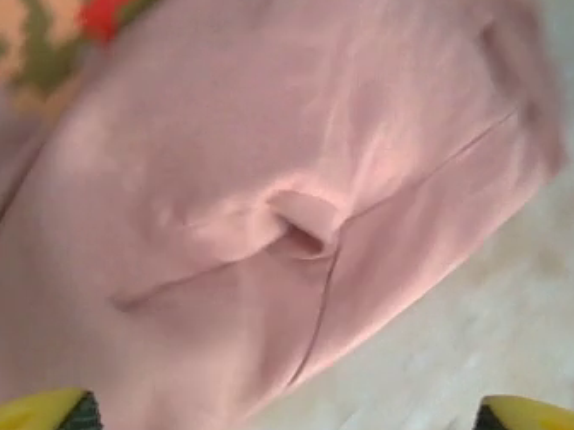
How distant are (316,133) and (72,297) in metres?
0.115

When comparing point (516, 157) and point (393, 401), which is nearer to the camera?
point (393, 401)

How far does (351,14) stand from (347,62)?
0.087 ft

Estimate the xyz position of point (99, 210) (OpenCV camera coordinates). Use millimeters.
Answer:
(-63, -2, 225)

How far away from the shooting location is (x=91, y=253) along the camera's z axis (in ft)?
0.708

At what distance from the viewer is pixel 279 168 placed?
25.4cm

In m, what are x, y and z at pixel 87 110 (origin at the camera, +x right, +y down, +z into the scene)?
(-0.067, -0.036, 0.225)

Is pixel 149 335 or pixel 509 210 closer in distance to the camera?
pixel 149 335

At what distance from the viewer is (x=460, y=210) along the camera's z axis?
0.345 meters

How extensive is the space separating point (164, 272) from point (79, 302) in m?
0.033

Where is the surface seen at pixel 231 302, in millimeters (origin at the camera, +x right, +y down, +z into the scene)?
(-20, 32, 246)

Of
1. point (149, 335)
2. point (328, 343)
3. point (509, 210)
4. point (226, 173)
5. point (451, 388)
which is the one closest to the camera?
point (149, 335)

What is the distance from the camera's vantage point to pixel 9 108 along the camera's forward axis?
0.706 feet

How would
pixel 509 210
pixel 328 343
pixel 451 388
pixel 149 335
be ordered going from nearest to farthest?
pixel 149 335 < pixel 328 343 < pixel 451 388 < pixel 509 210

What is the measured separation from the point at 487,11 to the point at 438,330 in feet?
0.663

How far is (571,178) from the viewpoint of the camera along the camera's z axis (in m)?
0.436

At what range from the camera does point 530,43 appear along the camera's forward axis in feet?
1.393

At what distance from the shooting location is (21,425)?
0.080 m

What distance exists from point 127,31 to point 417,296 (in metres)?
0.171

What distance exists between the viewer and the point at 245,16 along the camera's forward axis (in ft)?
0.880

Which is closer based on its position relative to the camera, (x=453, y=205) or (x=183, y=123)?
(x=183, y=123)

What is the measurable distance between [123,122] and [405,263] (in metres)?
0.145

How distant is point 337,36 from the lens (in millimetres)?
290
